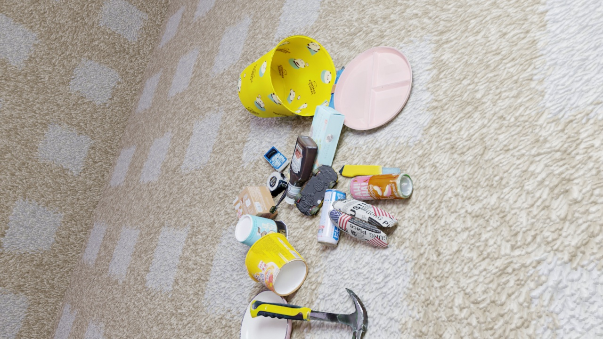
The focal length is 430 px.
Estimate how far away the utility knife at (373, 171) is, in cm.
105.4
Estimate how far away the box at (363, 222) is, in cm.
98.0
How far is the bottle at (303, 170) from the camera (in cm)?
117.5
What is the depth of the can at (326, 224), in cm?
106.9
